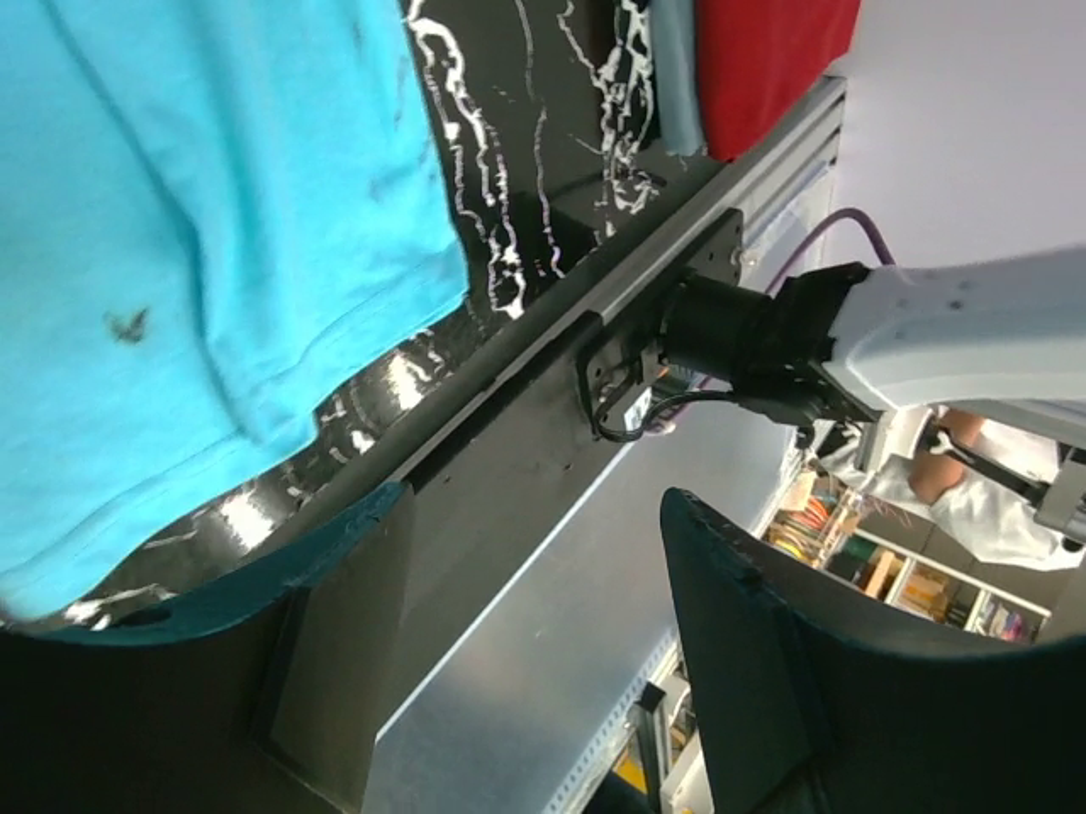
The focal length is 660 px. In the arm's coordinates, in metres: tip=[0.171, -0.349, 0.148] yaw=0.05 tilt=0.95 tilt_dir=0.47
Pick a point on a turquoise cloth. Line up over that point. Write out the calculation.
Turquoise cloth: pixel (228, 233)
Spot straight below the gripper: (236, 347)
Offset right in the image ≈ 0.005 m
Offset up in the image ≈ 0.037 m
Image right, in the arm's axes = (cos(yaw), sin(yaw)) = (cos(0.05), sin(0.05)) = (0.999, 0.050)
Image up, in the arm's axes = (-sin(yaw), cos(yaw)) = (-0.050, 0.999)
Move = offset right × image right + offset up × image up = 0.005 × (0.999, 0.050) + 0.037 × (-0.050, 0.999) = (0.003, 0.037) m
Target = tip + move = (0.171, -0.349) + (0.003, 0.037) = (0.174, -0.312) m
Length of the move = √(0.003² + 0.037²) = 0.037 m
Lined up already (within 0.02 m)? 0.037 ≥ 0.02, so no
